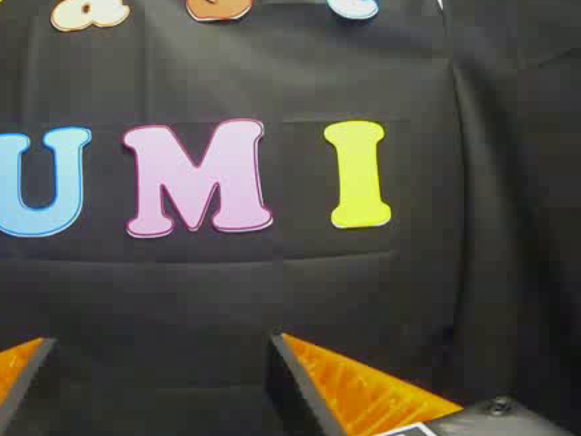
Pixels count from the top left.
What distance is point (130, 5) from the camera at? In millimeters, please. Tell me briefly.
1002 mm, roughly.

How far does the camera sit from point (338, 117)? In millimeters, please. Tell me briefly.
Estimated at 1113 mm.

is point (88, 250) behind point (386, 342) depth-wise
no

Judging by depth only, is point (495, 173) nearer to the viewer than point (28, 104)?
no

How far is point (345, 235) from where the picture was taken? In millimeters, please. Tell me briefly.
About 1096 mm.

